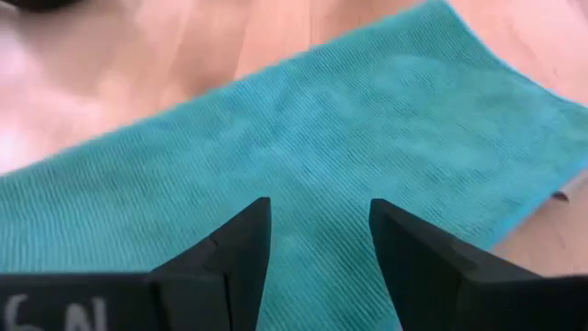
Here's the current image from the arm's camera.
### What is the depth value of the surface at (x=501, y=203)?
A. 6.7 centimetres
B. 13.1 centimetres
B

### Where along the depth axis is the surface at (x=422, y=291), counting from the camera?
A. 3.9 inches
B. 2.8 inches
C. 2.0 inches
B

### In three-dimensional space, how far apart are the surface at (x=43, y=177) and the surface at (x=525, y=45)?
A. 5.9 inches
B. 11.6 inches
B

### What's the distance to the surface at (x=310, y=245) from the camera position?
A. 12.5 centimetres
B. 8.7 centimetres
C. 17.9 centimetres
A

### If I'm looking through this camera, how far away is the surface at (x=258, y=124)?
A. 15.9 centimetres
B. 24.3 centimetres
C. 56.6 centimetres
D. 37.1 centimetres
A

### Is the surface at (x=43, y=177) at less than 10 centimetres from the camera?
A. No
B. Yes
A

